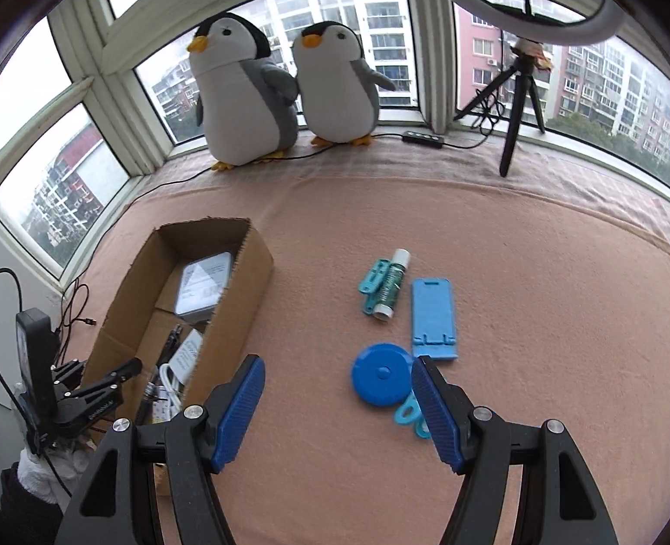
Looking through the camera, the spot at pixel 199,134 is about 578 mm away.
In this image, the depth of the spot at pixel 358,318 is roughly 235 mm.
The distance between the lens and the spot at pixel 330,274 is 268 mm.
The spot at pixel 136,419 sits 186 mm from the camera.
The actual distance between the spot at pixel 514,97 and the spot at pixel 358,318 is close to 365 mm.
